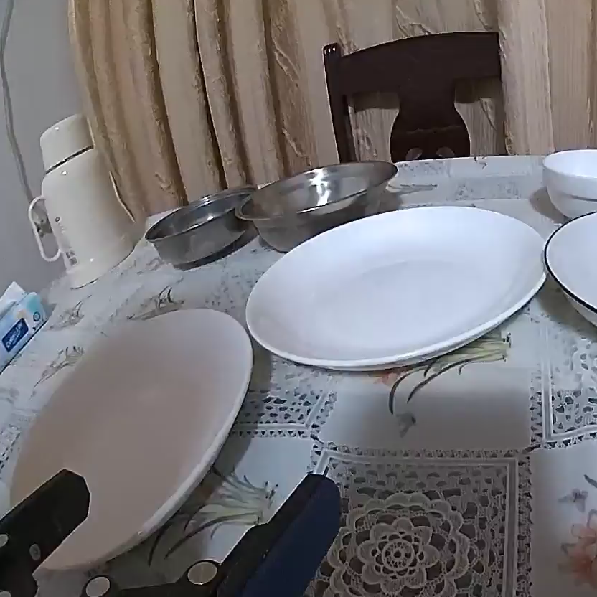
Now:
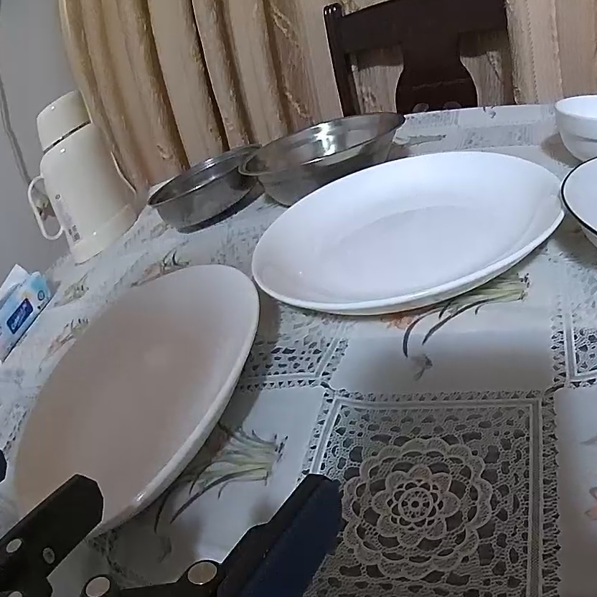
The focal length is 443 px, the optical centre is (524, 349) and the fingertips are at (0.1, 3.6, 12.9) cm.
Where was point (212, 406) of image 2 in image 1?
[207, 448]
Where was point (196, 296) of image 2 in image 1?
[192, 339]
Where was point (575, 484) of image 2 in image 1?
[548, 540]
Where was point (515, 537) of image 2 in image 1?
[490, 588]
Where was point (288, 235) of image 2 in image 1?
[281, 286]
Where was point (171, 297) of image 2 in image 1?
[167, 338]
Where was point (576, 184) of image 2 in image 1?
[559, 245]
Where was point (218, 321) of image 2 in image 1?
[213, 365]
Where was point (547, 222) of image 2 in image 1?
[530, 283]
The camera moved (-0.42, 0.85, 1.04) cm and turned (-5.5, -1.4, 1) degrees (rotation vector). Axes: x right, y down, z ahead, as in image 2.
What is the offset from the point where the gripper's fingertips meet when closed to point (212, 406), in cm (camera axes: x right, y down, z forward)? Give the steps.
Same point in image 1: (207, 448)
Lens distortion: too large to triangulate
Depth ≈ 14.3 cm
Right of the camera ≈ -12.4 cm
Down from the camera ≈ 2.3 cm
Offset = (right, down, depth) - fingertips = (-12.4, 2.3, 14.3) - (0.1, 3.6, 12.9) = (-12.5, -1.3, 1.4) cm
If I closed now, would that point be between the fingertips? no
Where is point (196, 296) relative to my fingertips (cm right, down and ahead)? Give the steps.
Same point in image 1: (192, 339)
Lens distortion: too large to triangulate
Depth ≈ 22.0 cm
Right of the camera ≈ -20.5 cm
Down from the camera ≈ -3.3 cm
Offset = (right, down, depth) - fingertips = (-20.5, -3.3, 22.0) - (0.1, 3.6, 12.9) = (-20.6, -6.9, 9.1) cm
If I closed now, would that point be between the fingertips? no
